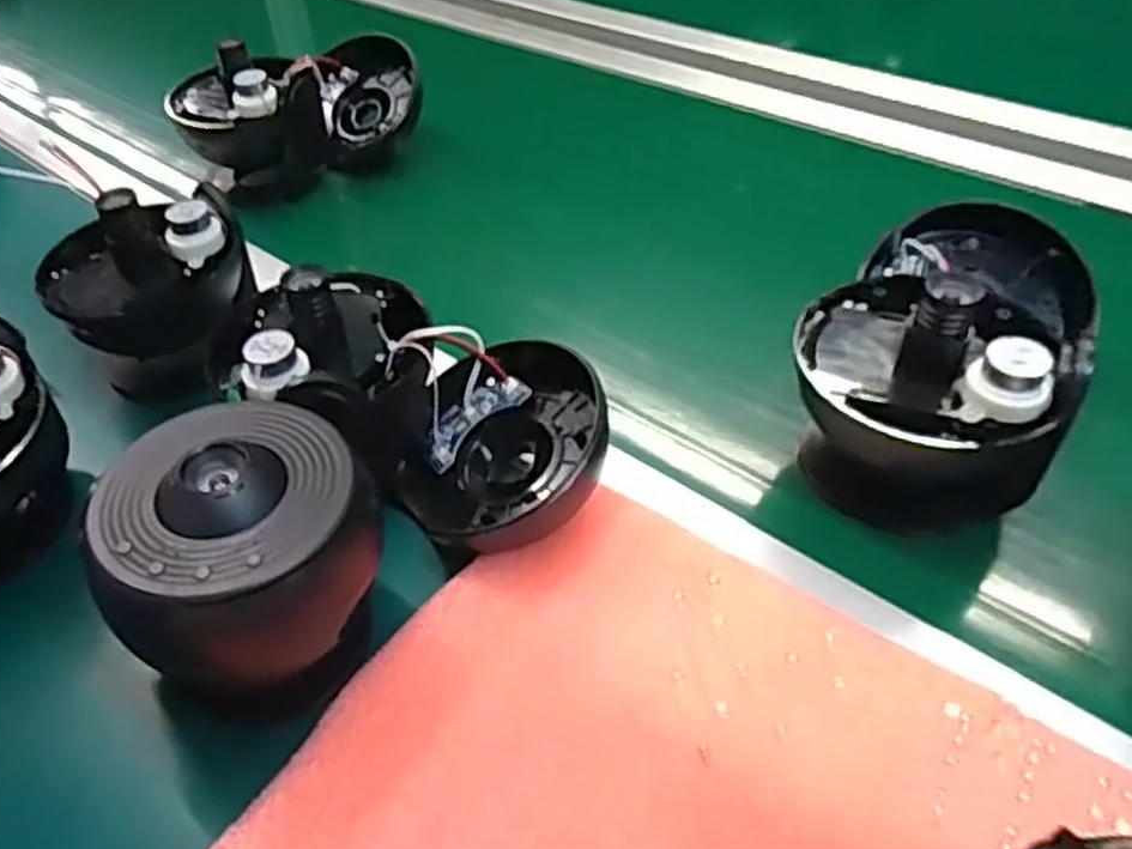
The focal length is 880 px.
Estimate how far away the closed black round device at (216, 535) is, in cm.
36.7
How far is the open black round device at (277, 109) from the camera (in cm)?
72.4
